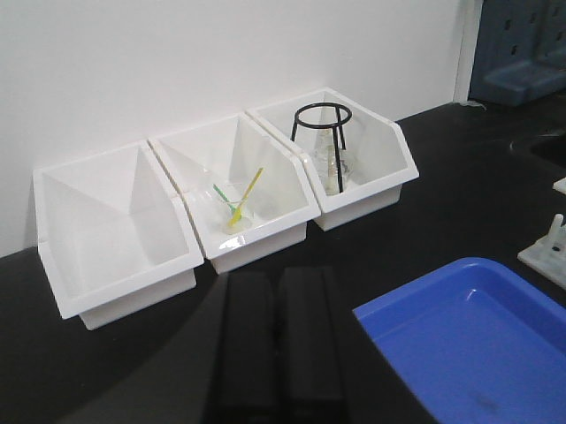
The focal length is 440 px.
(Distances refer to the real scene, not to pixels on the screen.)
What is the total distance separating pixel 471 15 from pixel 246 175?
1.739 feet

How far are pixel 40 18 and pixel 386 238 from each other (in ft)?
1.68

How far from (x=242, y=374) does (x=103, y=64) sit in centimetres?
58.1

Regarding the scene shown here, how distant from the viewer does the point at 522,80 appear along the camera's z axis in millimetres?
862

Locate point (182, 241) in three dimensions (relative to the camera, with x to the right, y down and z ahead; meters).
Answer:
(-0.106, 0.058, 0.511)

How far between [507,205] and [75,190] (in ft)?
2.02

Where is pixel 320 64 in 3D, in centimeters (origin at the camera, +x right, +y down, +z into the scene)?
(7.9, -21.4, 73.5)

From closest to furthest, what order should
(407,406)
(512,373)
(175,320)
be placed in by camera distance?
(407,406), (512,373), (175,320)

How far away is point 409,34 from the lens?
31.19 inches

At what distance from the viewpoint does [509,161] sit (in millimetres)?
723

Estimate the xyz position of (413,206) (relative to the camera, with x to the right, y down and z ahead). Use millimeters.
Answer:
(206, 21, 645)

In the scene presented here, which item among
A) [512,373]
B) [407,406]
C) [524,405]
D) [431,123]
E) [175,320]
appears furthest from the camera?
[431,123]

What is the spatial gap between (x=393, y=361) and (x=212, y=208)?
343 mm

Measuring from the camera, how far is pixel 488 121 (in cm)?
84.0

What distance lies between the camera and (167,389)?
7.0 cm

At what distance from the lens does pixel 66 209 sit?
0.62 meters

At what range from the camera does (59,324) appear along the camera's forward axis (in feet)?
1.70

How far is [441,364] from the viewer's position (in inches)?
16.99

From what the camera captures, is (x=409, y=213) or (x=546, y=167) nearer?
(x=409, y=213)

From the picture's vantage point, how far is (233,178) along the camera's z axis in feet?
2.38

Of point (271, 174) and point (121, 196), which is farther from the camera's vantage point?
point (121, 196)

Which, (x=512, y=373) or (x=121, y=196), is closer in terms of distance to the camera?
(x=512, y=373)

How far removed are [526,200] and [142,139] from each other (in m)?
0.57
